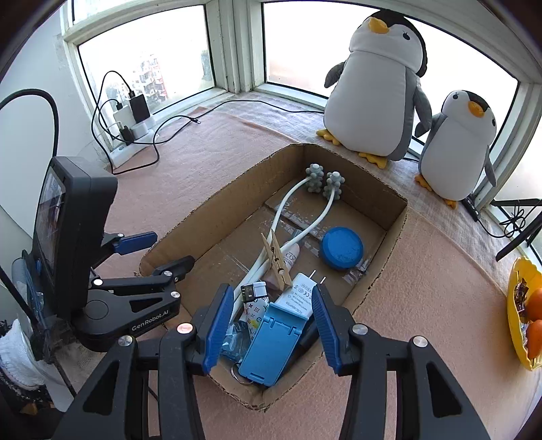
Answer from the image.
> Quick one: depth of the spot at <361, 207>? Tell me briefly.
Maybe 262 mm.
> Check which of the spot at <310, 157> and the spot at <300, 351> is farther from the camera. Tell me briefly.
The spot at <310, 157> is the farther one.
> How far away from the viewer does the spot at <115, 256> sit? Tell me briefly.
Estimated at 244 mm.
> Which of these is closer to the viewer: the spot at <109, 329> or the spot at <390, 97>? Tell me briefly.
I'd say the spot at <109, 329>.
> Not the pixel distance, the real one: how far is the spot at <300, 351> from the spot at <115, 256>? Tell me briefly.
It's about 278 mm.
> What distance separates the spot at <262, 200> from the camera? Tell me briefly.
Its depth is about 273 mm.
